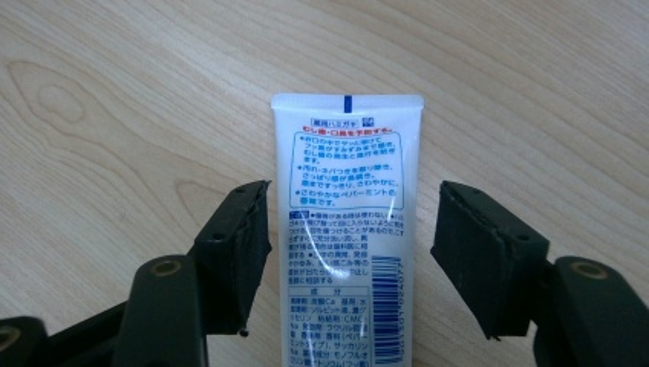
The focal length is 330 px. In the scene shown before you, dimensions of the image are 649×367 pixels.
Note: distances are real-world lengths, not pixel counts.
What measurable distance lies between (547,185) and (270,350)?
129 millimetres

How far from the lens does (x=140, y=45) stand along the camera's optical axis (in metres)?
0.148

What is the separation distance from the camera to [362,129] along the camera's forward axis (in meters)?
0.132

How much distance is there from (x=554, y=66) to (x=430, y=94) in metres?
0.055

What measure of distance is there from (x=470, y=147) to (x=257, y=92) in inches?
3.65

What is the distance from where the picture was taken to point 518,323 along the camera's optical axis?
0.237 ft

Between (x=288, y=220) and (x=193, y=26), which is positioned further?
(x=193, y=26)

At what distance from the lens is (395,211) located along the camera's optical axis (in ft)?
0.379

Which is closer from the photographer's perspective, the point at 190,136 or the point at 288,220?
the point at 288,220

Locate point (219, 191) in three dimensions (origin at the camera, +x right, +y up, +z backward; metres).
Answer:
(-0.043, -0.004, -0.138)

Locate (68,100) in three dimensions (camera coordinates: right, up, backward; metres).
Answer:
(-0.113, 0.037, -0.145)

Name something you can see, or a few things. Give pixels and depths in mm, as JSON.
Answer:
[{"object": "white tube", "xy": [346, 230], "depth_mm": 112}]

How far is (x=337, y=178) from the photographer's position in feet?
0.403

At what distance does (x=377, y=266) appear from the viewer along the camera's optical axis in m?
0.107

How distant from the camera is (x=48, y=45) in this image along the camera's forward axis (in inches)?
5.88

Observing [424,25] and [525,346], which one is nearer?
[525,346]

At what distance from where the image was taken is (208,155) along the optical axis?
0.460ft

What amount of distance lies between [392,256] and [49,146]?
0.494ft
